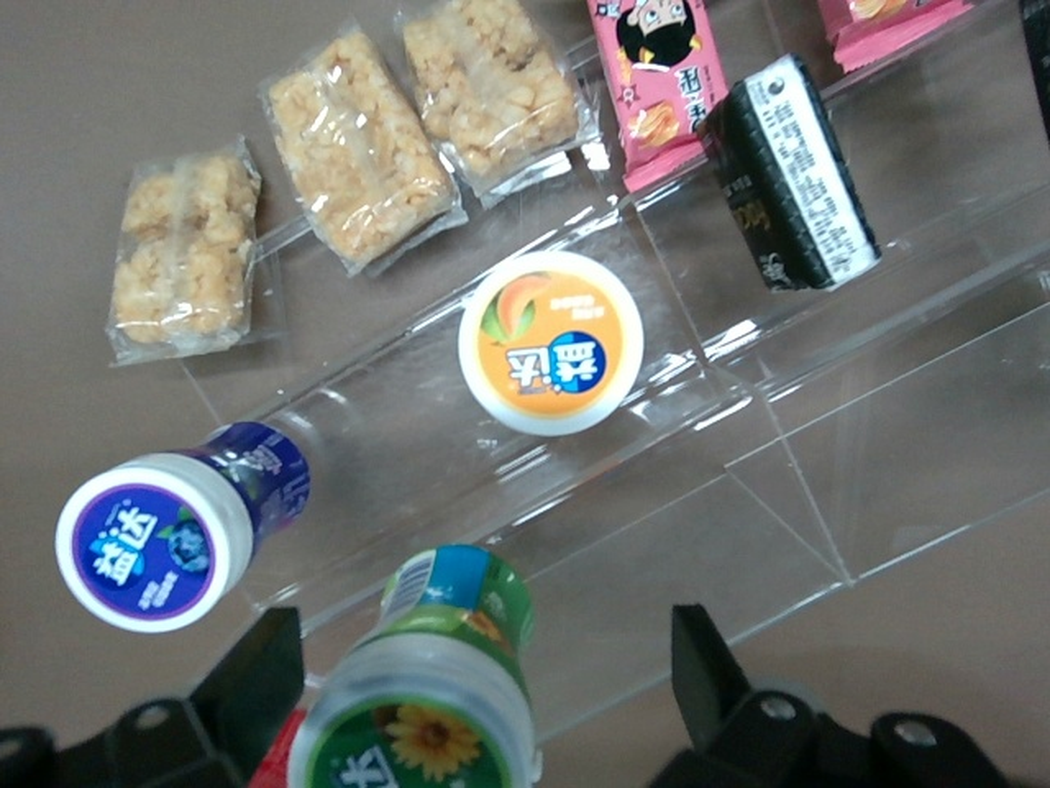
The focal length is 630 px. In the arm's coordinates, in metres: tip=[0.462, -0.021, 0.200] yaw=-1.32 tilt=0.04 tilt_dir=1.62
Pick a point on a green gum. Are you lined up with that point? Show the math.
Green gum: pixel (430, 698)
Where the gripper would land: (530, 443)
Error right in the image ~ -0.010 m
Error up in the image ~ -0.009 m
Image right, in the arm's axes = (cos(yaw), sin(yaw)) = (cos(-1.32), sin(-1.32)) = (0.248, -0.969)
Image up, in the arm's axes = (-sin(yaw), cos(yaw)) = (0.969, 0.248)
Move = error right * image right + error up * image up = -0.010 * (0.248, -0.969) + (-0.009) * (0.969, 0.248) = (-0.011, 0.007) m
New position = tip + move = (0.462, -0.021) + (-0.011, 0.007) = (0.451, -0.014) m
Length of the move = sqrt((-0.011)**2 + 0.007**2) = 0.013 m
Lined up (within 0.02 m)? 0.013 < 0.02, so yes
